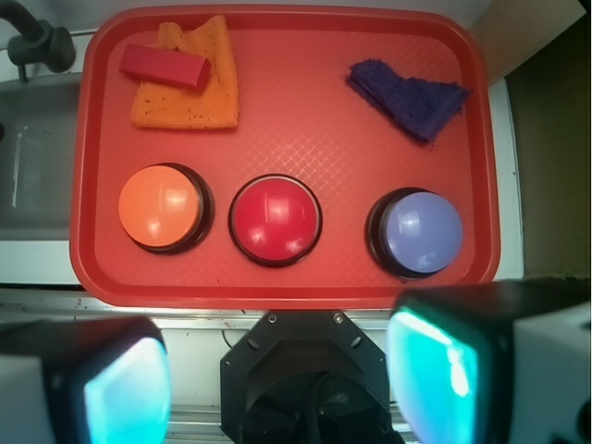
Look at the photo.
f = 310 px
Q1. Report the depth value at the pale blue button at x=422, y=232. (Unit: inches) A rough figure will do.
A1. Approximately 10 in.

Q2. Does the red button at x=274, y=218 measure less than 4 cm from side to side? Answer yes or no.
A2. No.

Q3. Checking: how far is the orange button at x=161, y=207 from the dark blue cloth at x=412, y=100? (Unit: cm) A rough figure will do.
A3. Approximately 25 cm.

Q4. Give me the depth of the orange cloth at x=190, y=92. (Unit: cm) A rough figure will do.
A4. Approximately 29 cm.

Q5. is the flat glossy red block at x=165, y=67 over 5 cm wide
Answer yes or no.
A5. No.

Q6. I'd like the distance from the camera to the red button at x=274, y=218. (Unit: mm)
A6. Approximately 255 mm.

